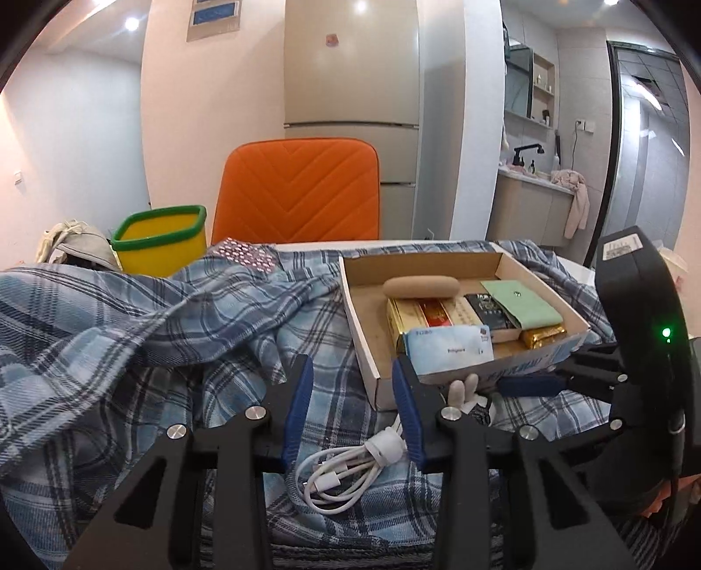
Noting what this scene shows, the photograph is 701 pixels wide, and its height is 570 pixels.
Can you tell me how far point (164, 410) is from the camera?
142mm

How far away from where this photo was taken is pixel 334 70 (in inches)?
29.08

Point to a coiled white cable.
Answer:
(346,469)

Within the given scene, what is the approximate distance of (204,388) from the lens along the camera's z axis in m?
0.166

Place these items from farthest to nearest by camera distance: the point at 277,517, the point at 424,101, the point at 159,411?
the point at 424,101 > the point at 159,411 > the point at 277,517

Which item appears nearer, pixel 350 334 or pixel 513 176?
pixel 350 334

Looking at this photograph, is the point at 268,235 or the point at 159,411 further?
the point at 268,235

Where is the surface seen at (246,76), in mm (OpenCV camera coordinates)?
(-556, -1174, 1026)

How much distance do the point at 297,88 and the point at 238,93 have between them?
2.046 feet

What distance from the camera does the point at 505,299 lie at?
26.7 cm

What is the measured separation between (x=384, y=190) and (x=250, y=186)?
2.163ft

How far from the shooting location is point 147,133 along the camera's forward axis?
105.2cm

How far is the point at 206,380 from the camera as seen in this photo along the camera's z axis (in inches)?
6.75

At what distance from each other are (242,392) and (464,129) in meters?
1.305

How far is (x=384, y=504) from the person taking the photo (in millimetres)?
121

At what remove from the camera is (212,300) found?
21.4 cm

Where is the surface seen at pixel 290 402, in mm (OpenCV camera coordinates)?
(-19, 35, 80)

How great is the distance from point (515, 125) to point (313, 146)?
5.799 feet
